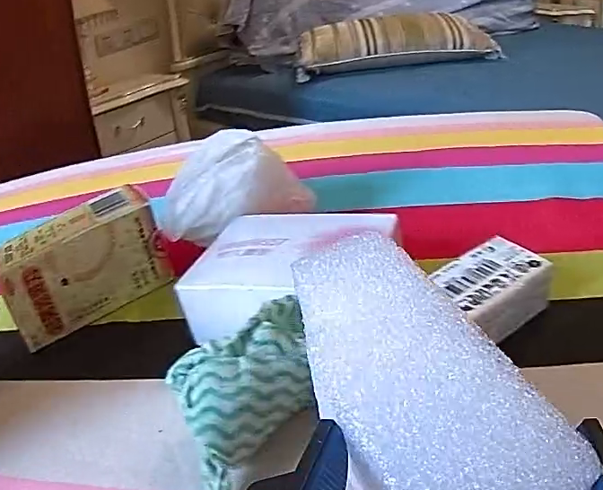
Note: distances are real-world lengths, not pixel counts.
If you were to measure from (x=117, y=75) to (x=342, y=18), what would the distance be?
87.1cm

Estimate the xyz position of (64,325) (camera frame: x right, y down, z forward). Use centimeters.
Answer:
(-13.3, 3.9, 28.4)

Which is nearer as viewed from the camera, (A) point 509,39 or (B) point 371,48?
(B) point 371,48

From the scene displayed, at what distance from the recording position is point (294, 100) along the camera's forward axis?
146.5 centimetres

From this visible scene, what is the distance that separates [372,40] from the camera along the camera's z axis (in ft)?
4.646

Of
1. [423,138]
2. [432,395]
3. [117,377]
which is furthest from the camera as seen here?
[423,138]

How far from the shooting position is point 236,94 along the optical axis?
1.778 m

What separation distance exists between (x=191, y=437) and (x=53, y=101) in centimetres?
82.6

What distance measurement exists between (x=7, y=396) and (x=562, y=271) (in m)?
0.288

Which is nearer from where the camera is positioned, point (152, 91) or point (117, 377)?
point (117, 377)

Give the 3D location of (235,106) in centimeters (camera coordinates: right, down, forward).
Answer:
(-23.4, -45.6, 180.7)

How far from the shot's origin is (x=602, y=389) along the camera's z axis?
175 mm

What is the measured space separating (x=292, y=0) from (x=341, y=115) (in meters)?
0.659

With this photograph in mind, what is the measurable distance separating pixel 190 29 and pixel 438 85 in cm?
122.3

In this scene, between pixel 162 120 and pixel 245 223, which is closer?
pixel 245 223

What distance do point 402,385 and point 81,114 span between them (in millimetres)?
924

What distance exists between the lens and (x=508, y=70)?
49.77 inches

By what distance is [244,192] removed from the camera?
0.942ft

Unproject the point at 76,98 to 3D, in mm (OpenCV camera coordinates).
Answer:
(-398, -250, 877)

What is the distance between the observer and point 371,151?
438 millimetres

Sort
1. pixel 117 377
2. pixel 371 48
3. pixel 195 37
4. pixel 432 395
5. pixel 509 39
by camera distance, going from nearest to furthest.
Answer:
pixel 432 395
pixel 117 377
pixel 371 48
pixel 509 39
pixel 195 37

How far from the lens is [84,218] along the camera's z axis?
293mm

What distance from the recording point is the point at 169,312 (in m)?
0.283
